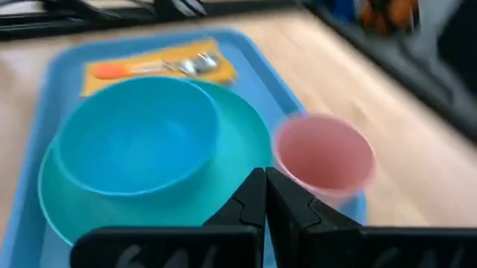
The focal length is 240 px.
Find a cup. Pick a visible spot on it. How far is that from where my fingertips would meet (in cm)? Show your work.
Where the fingertips would meet: at (262, 176), depth ~ 10.9 cm
Cup: at (324, 157), depth ~ 23.0 cm
Forward = object depth - fingertip depth = 23.0 - 10.9 = 12.1 cm
Right of the fingertips ~ 7.1 cm
Down from the fingertips ~ 0.3 cm
Straight-line distance = sqrt(forward**2 + right**2 + down**2) = sqrt(12.1**2 + 7.1**2 + 0.3**2) = 14.0 cm
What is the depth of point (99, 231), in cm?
3.5
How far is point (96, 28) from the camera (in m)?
0.495
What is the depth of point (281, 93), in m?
0.383
